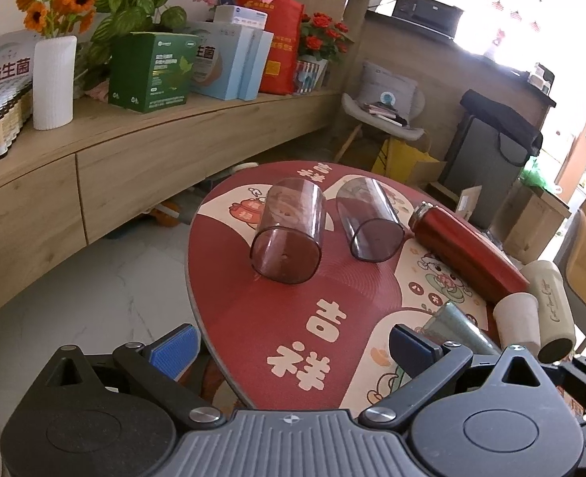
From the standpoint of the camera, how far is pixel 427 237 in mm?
395

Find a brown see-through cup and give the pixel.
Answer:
[287, 237]

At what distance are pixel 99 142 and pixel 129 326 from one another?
46.0 centimetres

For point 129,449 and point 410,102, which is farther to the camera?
point 410,102

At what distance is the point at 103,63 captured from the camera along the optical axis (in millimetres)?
541

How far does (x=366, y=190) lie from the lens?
368 millimetres

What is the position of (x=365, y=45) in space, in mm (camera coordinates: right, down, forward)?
(483, -1302, 1652)

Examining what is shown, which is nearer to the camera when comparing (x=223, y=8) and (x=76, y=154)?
(x=76, y=154)

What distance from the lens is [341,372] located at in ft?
0.70

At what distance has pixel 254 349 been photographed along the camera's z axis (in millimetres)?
212

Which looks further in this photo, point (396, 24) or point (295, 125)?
point (396, 24)

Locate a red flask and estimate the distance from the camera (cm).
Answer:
(466,251), 35.5 cm

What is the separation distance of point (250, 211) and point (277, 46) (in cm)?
88.8

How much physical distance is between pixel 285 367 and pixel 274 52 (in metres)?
1.08

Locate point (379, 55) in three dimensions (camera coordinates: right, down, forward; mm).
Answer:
(571, -1216, 1644)

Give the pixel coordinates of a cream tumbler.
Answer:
(552, 313)

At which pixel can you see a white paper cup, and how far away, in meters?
[516, 318], 0.258 meters

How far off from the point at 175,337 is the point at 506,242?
209.0 centimetres

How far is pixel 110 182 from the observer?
542 mm

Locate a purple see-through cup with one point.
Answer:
(371, 225)

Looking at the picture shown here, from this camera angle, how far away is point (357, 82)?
1.63m

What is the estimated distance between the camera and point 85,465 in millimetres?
33

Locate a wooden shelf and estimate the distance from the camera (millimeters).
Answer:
[97, 145], 464 millimeters
